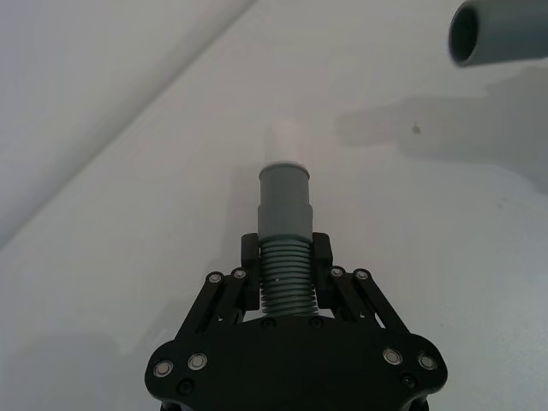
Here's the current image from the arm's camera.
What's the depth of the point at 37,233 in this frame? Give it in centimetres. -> About 21.0 centimetres from the camera.
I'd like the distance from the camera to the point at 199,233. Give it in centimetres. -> About 20.3 centimetres from the camera.
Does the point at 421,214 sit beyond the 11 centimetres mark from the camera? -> Yep
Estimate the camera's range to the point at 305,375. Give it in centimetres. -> The camera is 8.9 centimetres from the point at 305,375.
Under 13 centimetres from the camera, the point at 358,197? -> Nope
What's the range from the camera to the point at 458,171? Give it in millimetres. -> Somewhere near 201 millimetres.
